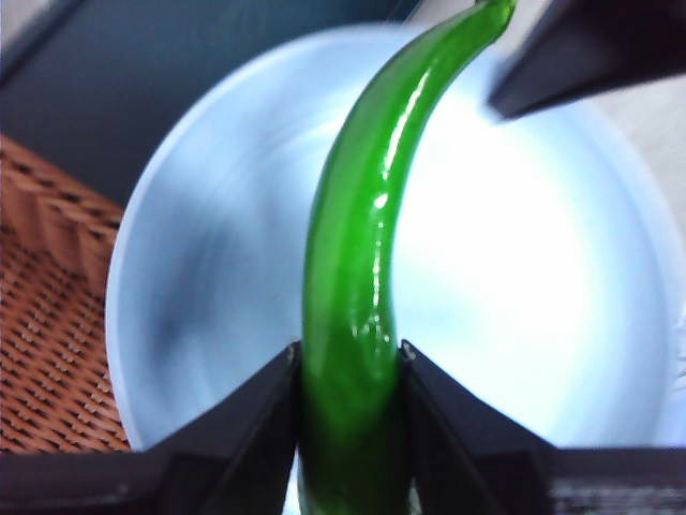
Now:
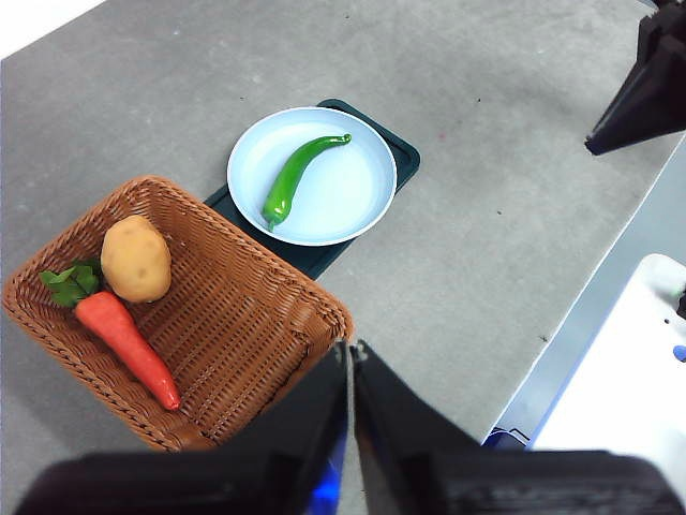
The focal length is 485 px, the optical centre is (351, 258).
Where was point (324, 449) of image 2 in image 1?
on the gripper
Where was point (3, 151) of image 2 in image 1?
out of view
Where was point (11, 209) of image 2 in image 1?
out of view
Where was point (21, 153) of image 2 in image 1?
out of view
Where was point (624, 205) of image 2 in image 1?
out of view
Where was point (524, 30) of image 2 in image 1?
out of view
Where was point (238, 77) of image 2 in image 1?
out of view
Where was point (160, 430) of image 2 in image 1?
out of view
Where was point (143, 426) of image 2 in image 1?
out of view
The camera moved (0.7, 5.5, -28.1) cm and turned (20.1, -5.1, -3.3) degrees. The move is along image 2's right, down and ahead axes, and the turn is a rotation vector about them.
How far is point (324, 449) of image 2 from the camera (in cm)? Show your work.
In image 1: it moves with the camera, so can't triangulate
Depth by eye ≈ 9.1 cm
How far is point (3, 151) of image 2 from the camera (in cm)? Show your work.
In image 1: out of view, so can't triangulate
Depth by eye ≈ 59.7 cm
